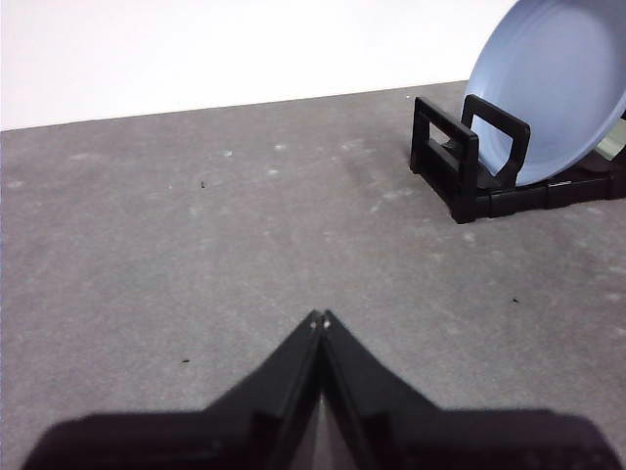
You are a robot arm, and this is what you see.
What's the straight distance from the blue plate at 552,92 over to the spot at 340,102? roughly 13.7 inches
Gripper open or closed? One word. Closed
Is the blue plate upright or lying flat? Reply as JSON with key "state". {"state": "upright"}
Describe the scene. A grey, slightly speckled surface fills most of the view, with a plain white area behind it. At the upper right, a black rack holds a light blue plate, with part of something pale green behind it. The dark gripper is visible at the bottom, and the surface between is mostly clear.
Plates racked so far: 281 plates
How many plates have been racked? 281 plates have been racked so far.
